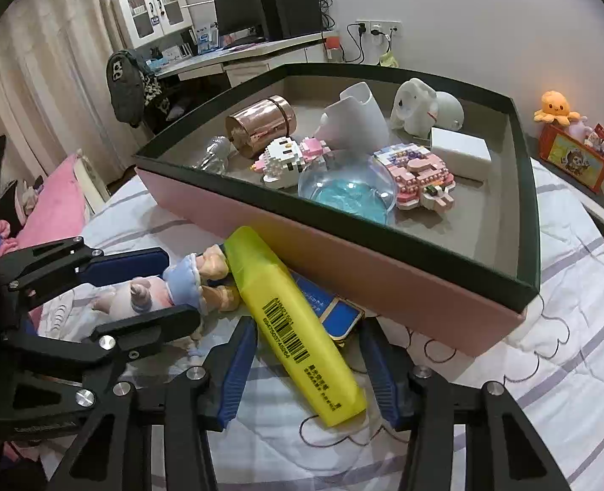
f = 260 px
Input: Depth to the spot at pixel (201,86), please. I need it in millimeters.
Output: 1553
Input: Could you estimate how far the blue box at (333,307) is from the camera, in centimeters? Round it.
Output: 11
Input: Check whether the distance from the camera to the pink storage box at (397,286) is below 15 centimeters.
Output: yes
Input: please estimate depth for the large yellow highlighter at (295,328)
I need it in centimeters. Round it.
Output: 10
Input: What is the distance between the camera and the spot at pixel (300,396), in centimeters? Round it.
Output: 10
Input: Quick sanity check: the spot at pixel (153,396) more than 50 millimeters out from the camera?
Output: yes
